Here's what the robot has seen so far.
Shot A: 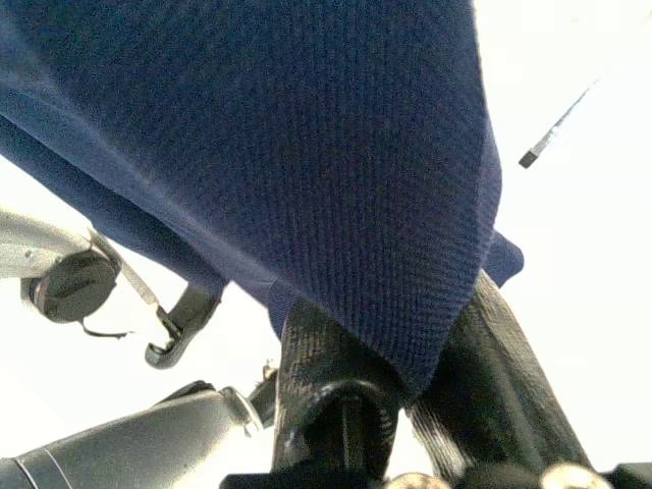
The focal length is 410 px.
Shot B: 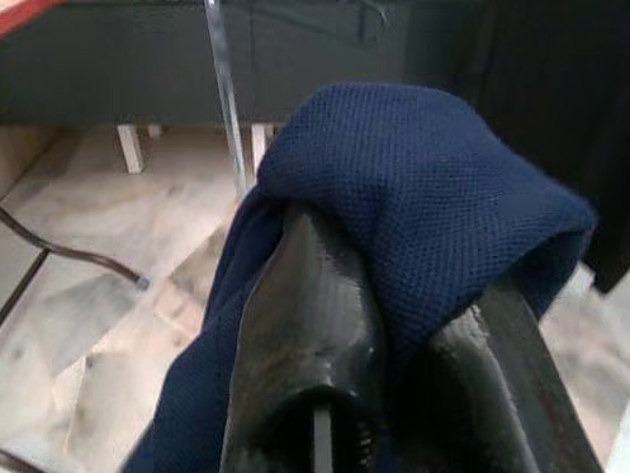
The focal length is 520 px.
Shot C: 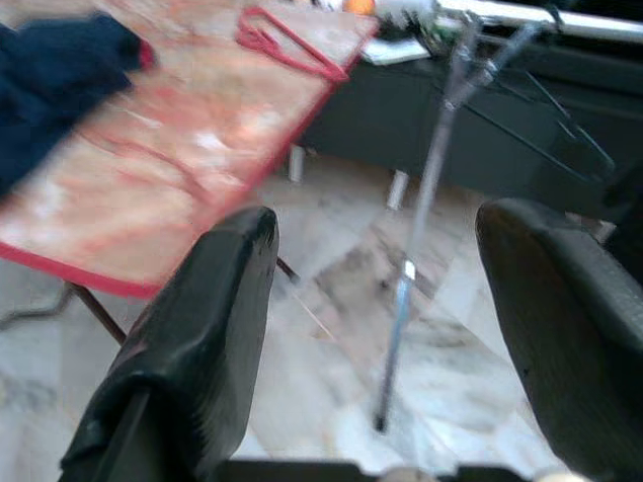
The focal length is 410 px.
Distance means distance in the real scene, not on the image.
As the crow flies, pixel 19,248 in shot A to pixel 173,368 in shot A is 0.445 m.
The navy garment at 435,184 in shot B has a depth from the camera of 0.063 m.
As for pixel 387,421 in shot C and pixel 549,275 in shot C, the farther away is pixel 387,421 in shot C.
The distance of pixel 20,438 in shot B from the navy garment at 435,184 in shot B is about 1.066 m.
